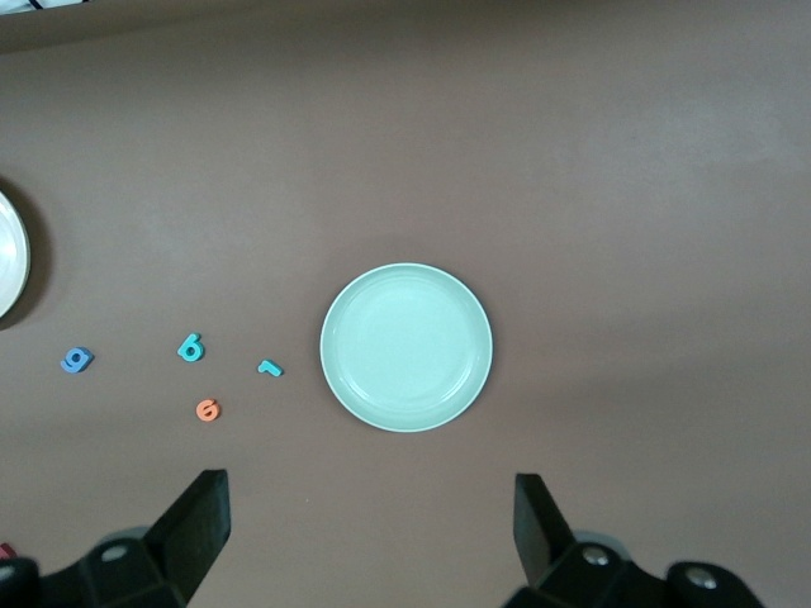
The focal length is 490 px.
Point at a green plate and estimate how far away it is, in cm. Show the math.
Pixel: (406, 346)
Edge pixels: (319, 347), (492, 347)
Size in pixels = 492 - 319 = 173 px
True size ~ 20.1 cm
Distance = focal length * true size / size in pixels = 490 * 20.1 / 173 = 56.9 cm
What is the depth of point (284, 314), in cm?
59.2
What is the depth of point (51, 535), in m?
0.620
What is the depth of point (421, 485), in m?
0.609
